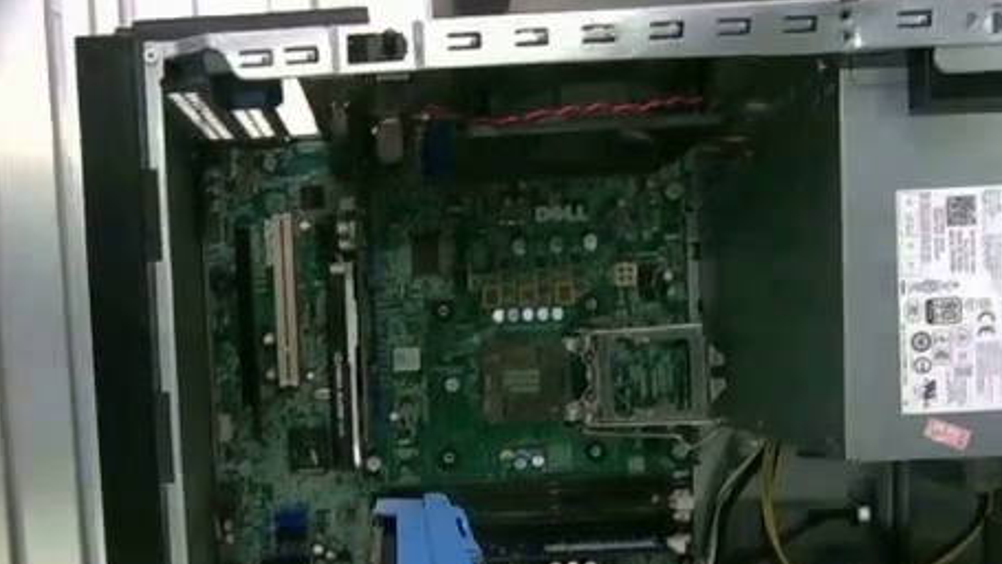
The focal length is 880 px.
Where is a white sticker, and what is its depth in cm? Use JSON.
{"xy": [959, 280], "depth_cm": 30.0}
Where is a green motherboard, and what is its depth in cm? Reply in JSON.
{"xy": [496, 327], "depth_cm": 44.7}
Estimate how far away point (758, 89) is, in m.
0.33
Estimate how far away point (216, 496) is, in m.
0.45
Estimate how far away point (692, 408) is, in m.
0.43
